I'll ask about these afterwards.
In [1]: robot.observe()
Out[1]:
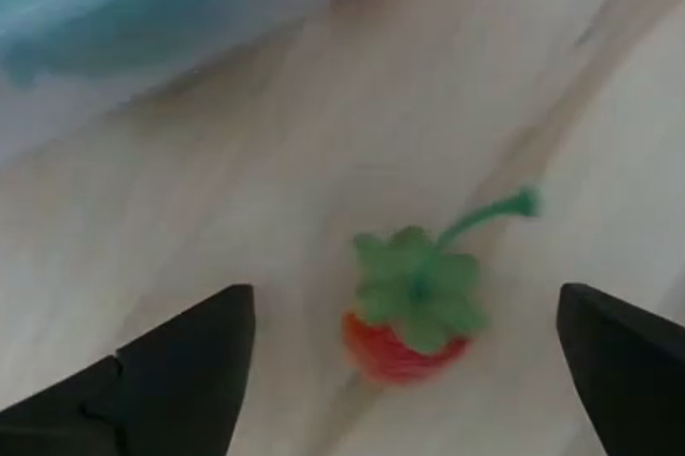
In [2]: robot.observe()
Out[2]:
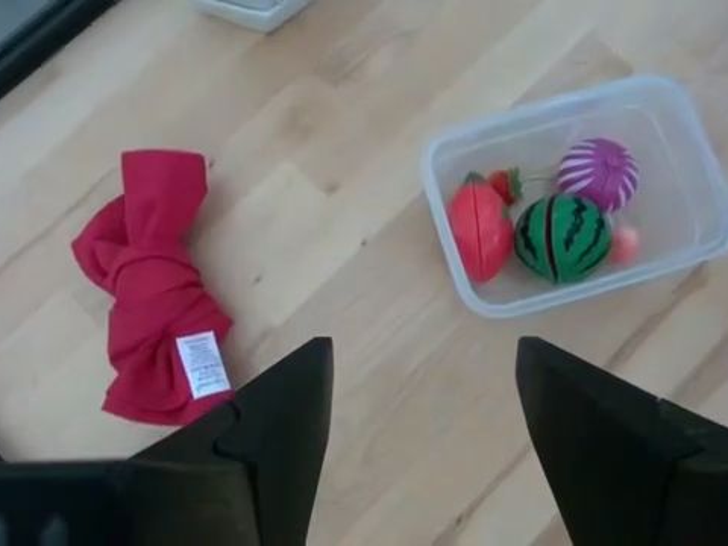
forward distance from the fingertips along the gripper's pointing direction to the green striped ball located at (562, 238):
21 centimetres
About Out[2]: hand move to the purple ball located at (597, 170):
right by 14 centimetres, up by 1 centimetre, forward by 25 centimetres
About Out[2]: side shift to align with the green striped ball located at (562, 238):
right by 10 centimetres
